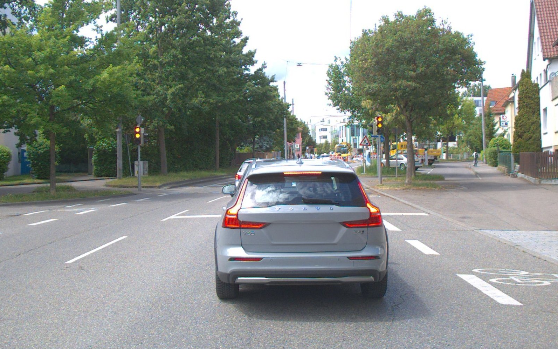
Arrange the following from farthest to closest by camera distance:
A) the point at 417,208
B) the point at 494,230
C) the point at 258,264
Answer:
the point at 417,208, the point at 494,230, the point at 258,264

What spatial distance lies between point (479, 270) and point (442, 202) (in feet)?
33.9

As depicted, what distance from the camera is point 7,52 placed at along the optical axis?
2151 centimetres

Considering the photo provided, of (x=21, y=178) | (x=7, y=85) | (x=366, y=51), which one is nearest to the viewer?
(x=7, y=85)

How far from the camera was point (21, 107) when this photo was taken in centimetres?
2197

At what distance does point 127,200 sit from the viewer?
78.7 feet

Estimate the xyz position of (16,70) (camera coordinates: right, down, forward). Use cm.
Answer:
(-1090, -413, 2317)

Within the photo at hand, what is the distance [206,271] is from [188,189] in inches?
922

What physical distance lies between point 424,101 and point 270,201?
22.3 meters

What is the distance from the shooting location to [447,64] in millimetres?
23007

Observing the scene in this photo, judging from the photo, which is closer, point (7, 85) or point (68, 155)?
point (7, 85)

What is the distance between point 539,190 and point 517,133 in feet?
67.6

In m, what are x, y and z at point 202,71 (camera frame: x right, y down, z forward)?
(-4.63, -5.97, 34.17)

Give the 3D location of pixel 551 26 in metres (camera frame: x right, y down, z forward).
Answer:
(19.65, -10.17, 40.96)

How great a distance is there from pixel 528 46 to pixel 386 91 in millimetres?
29218

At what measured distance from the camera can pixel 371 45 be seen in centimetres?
2331

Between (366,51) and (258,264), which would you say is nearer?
(258,264)

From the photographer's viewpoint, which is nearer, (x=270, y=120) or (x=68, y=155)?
(x=68, y=155)

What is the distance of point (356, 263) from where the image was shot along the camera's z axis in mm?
5358

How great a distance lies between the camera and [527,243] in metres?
10.2

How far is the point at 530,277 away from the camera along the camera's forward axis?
7.50 m

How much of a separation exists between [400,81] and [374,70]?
1401 millimetres

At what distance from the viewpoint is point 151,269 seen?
806cm
